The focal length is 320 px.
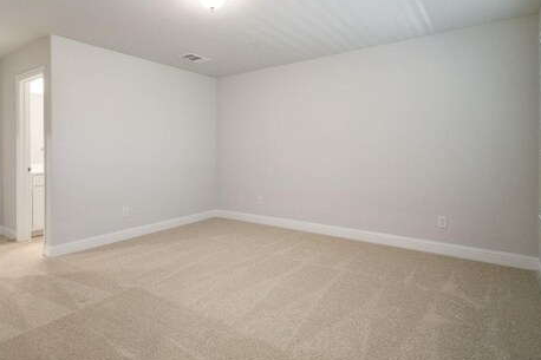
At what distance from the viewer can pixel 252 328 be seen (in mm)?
2253

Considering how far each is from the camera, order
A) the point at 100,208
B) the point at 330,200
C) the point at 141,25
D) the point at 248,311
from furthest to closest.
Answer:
the point at 330,200, the point at 100,208, the point at 141,25, the point at 248,311

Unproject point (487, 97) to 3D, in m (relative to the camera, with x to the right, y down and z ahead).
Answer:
(2.32, -0.91, 3.70)

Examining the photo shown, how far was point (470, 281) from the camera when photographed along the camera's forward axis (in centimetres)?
323

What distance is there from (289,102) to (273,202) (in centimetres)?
166

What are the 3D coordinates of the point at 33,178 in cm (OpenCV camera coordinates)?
(-343, -2, 424)

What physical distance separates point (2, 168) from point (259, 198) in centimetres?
398

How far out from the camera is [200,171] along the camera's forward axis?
5.61 m

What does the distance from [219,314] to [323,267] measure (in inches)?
56.1

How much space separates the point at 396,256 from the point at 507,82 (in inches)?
86.8

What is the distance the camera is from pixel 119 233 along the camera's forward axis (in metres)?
4.22

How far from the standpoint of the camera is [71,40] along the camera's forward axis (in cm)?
354

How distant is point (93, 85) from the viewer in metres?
3.83

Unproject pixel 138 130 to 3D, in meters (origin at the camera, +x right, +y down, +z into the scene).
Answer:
(-1.96, -0.73, 4.45)

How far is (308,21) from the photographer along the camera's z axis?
338 cm

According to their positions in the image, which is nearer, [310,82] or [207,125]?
[310,82]

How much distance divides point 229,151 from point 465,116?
140 inches

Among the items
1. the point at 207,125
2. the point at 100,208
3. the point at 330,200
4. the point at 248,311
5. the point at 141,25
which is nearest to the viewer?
the point at 248,311

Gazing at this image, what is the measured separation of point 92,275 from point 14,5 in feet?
8.75

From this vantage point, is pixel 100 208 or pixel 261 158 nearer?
pixel 100 208

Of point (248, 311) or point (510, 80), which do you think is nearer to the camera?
point (248, 311)

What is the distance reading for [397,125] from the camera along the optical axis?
4.24 meters

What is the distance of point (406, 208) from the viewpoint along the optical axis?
13.9ft
